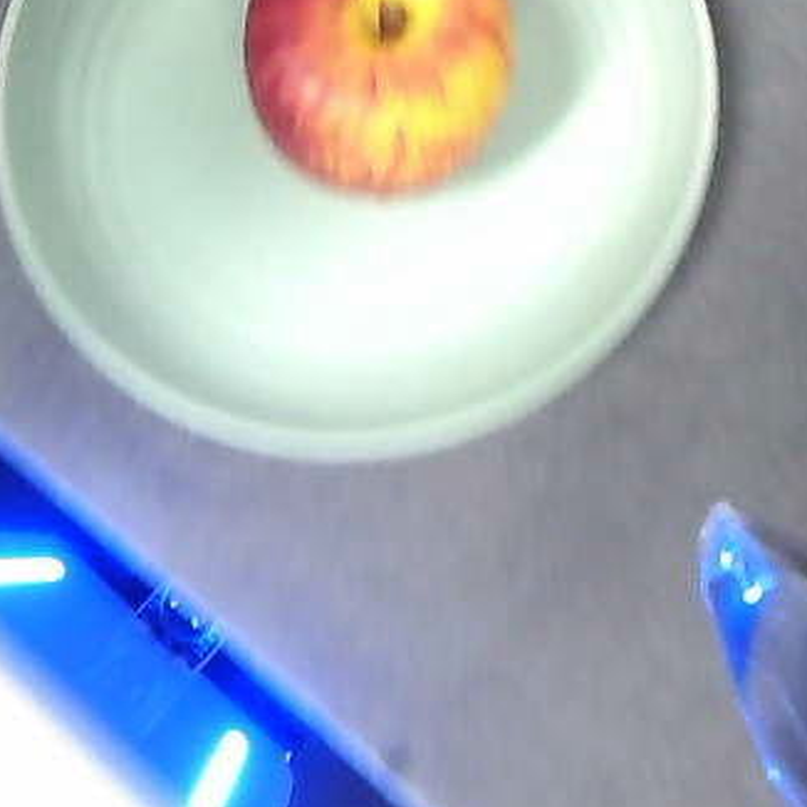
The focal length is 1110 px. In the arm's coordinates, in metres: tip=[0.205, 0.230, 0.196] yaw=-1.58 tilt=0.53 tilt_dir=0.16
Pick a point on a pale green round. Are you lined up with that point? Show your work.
Pale green round: pixel (139, 276)
Where the gripper would land: (388, 512)
Gap right in the image ≈ -0.074 m
Gap up in the image ≈ 0.068 m
Image right, in the arm's axes = (cos(yaw), sin(yaw)) = (cos(-1.58), sin(-1.58)) = (-0.009, -1.000)
Image up, in the arm's axes = (-sin(yaw), cos(yaw)) = (1.000, -0.009)
Move = gap right * image right + gap up * image up = -0.074 * (-0.009, -1.000) + 0.068 * (1.000, -0.009) = (0.069, 0.073) m
Target = tip + move = (0.205, 0.230) + (0.069, 0.073) = (0.274, 0.303) m
Length of the move = sqrt(0.069^2 + 0.073^2) = 0.100 m
Lined up (within 0.02 m)? 0.100 >= 0.02, so no
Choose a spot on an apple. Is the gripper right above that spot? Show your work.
Apple: pixel (382, 48)
Where the gripper would land: (388, 512)
Gap right in the image ≈ 0.002 m
Gap up in the image ≈ 0.109 m
Image right, in the arm's axes = (cos(yaw), sin(yaw)) = (cos(-1.58), sin(-1.58)) = (-0.009, -1.000)
Image up, in the arm's axes = (-sin(yaw), cos(yaw)) = (1.000, -0.009)
Move = gap right * image right + gap up * image up = 0.002 * (-0.009, -1.000) + 0.109 * (1.000, -0.009) = (0.109, -0.003) m
Target = tip + move = (0.205, 0.230) + (0.109, -0.003) = (0.314, 0.227) m
Length of the move = sqrt(0.109^2 + (-0.003)^2) = 0.109 m
Lined up (within 0.02 m)? 0.109 >= 0.02, so no
